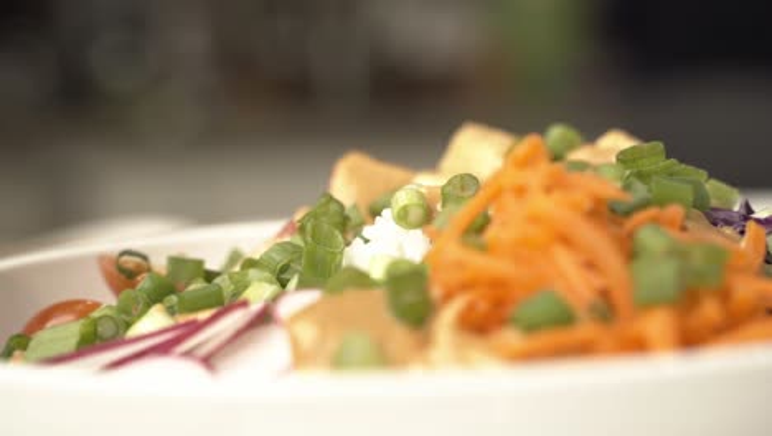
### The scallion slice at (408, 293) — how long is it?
1.3 centimeters.

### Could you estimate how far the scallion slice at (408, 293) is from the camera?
33.4 centimeters.

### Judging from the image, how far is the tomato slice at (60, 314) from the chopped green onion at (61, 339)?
5.6 centimeters.

